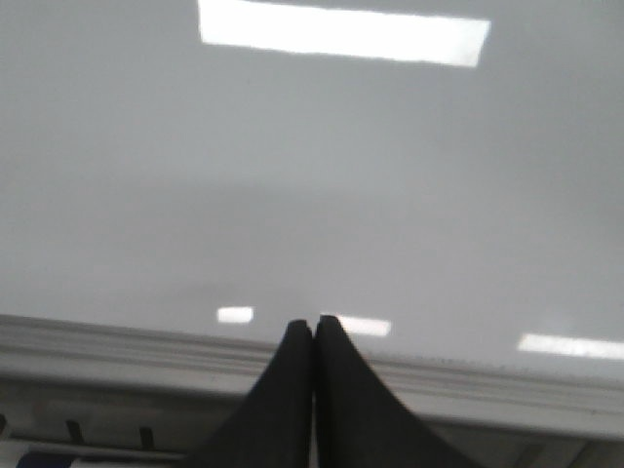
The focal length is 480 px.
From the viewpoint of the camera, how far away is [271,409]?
0.076m

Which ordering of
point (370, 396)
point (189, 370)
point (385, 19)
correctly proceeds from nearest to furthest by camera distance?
point (370, 396)
point (189, 370)
point (385, 19)

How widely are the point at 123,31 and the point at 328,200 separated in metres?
0.101

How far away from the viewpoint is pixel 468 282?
0.622 feet

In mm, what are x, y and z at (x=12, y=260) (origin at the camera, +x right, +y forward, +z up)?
(-111, 176, -14)

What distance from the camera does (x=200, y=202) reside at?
183mm

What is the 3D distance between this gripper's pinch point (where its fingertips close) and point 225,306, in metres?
0.073

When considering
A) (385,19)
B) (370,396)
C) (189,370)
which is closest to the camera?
(370,396)

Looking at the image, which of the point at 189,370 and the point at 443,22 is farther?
the point at 443,22

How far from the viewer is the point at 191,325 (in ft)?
0.592

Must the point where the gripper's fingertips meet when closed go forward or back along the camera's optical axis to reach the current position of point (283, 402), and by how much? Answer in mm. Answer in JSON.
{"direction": "back", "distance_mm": 39}

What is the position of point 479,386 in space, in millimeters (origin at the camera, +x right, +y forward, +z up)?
(58, 172, -58)

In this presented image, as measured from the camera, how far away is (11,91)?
17.9 cm

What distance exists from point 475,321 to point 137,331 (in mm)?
129

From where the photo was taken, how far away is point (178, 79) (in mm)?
185

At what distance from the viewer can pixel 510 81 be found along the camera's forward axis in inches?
7.62

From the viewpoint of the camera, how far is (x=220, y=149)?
0.607ft

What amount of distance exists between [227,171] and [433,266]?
0.292ft

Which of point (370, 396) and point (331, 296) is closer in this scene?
point (370, 396)

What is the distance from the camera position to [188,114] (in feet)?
0.605

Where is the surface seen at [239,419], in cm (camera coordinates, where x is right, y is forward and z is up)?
(-1.2, 7.4, -3.0)

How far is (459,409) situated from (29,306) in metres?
0.158

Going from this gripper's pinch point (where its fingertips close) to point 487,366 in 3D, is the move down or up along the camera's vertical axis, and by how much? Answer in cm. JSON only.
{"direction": "down", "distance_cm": 2.1}

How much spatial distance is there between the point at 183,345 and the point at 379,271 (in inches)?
3.11

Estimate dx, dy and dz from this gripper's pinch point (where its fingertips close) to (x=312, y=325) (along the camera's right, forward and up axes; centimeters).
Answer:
(-0.2, 6.7, -0.7)

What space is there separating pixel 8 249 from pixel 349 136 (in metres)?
0.134
